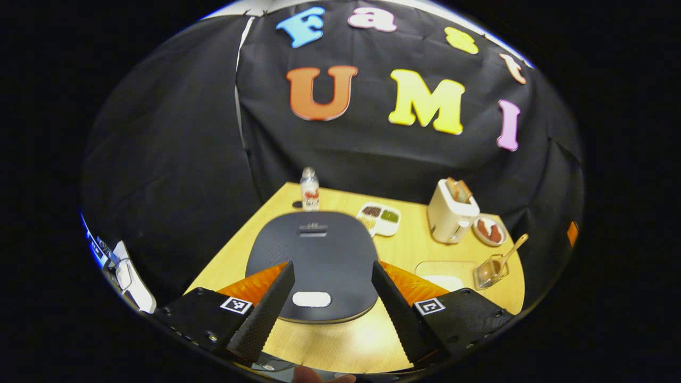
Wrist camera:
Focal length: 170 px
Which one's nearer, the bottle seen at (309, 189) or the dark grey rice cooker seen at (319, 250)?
the dark grey rice cooker
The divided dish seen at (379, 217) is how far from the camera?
557 millimeters
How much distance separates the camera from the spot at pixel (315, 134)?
676 millimeters
